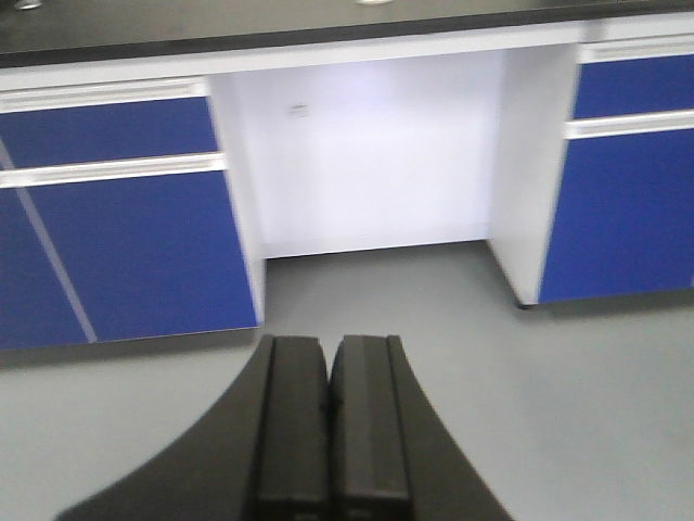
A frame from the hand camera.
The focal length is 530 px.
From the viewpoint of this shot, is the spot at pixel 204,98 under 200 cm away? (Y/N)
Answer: Y
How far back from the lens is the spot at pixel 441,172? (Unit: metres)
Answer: 1.355
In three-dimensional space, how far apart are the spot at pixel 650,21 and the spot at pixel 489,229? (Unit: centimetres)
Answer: 71.1
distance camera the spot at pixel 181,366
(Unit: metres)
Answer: 1.242
